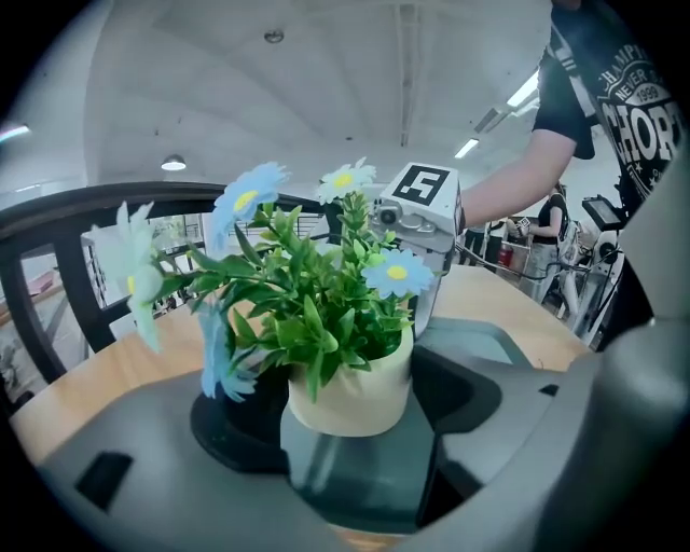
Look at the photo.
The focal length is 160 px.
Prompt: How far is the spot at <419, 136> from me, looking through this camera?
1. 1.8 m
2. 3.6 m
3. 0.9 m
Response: 2.

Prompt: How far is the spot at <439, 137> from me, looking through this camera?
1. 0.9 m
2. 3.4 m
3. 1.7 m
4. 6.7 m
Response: 2.

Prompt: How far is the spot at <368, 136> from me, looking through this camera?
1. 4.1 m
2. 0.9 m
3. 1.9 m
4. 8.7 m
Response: 1.

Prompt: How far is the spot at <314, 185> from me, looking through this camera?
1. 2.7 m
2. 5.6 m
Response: 2.

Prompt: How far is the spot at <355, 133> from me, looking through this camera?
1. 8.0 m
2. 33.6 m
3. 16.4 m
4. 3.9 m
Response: 4.

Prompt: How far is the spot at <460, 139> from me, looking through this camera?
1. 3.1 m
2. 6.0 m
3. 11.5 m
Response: 1.

